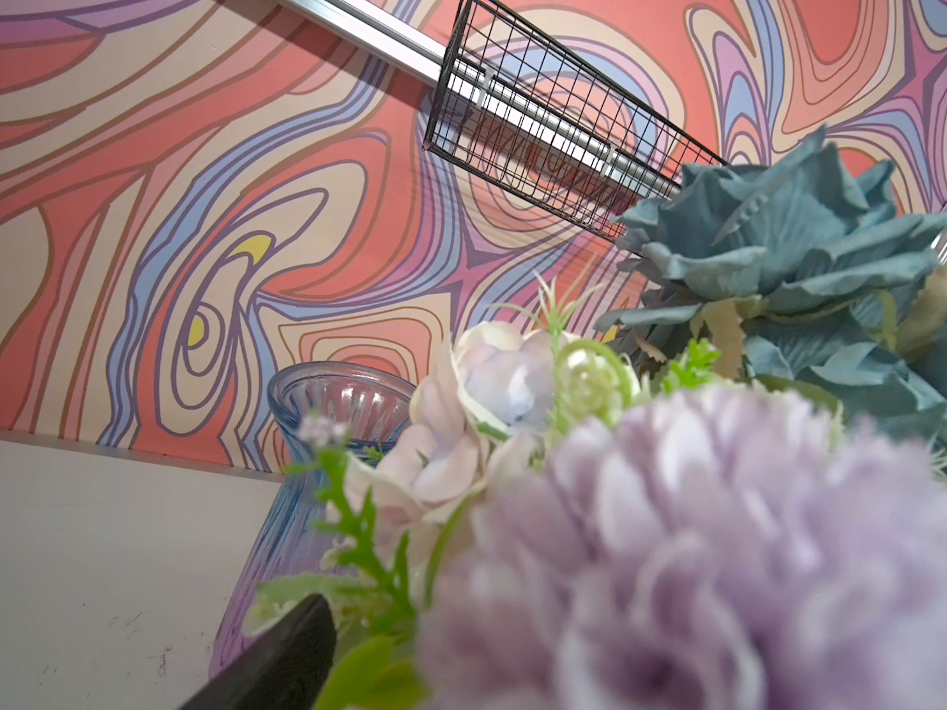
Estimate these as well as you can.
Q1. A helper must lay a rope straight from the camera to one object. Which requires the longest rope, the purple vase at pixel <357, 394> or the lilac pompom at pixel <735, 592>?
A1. the purple vase

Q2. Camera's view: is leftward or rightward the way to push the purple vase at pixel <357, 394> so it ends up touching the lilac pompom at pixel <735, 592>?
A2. rightward

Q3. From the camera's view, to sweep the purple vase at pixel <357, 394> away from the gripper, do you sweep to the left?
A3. yes

